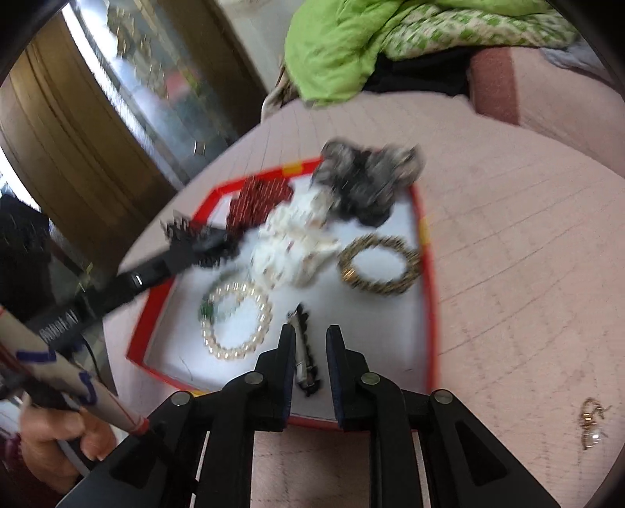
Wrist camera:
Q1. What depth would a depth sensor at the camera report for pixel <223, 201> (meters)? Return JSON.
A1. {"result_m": 0.335}

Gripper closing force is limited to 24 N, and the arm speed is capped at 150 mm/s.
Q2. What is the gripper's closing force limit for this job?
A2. The gripper's closing force is limited to 24 N.

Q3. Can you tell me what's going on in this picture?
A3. A dark gripper is held over a shallow, red-edged white tray of scrunchies and beaded bands on a pale pink padded surface, with a hand and another gripping tool at the left.

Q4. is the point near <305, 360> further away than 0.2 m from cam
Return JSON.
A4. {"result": false}

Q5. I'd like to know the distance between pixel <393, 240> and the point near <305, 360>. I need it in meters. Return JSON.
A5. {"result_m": 0.115}

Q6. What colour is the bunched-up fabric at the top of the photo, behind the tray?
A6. Bright lime green.

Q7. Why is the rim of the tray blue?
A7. It isn't blue; the rim is mostly red.

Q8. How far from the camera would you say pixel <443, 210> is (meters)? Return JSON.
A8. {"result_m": 0.202}

